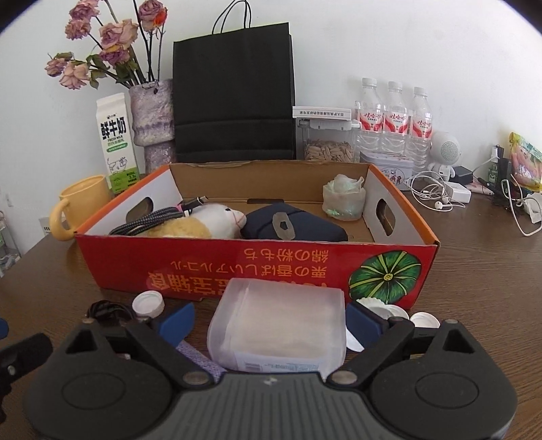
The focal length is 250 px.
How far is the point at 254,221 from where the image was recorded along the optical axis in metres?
0.28

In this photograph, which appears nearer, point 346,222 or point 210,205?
point 210,205

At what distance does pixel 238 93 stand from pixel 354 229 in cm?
34.0

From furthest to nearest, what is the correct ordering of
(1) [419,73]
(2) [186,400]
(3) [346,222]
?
1. (1) [419,73]
2. (3) [346,222]
3. (2) [186,400]

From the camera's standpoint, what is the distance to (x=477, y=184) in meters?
0.48

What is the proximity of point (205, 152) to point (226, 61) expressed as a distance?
0.20 m

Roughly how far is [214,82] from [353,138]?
296mm

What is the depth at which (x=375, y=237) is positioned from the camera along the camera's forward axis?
0.961ft

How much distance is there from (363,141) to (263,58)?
0.889 feet

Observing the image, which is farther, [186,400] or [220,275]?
[220,275]

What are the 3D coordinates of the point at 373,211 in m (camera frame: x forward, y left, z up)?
(0.313, -0.134, 0.044)

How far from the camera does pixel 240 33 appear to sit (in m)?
0.36

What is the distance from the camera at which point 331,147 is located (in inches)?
17.69

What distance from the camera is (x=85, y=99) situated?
0.54m

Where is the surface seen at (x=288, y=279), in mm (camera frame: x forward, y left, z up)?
(189, -13, -27)

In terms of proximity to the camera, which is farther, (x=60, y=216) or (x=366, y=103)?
(x=366, y=103)

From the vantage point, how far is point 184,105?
0.45 metres

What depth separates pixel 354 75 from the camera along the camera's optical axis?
0.45 m

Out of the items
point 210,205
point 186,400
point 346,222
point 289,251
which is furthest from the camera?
point 346,222

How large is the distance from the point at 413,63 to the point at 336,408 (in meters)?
0.67

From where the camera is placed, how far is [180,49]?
38.3 centimetres

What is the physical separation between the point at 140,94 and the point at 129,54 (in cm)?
10.2

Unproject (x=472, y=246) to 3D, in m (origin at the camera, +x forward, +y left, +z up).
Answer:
(0.280, -0.292, -0.003)
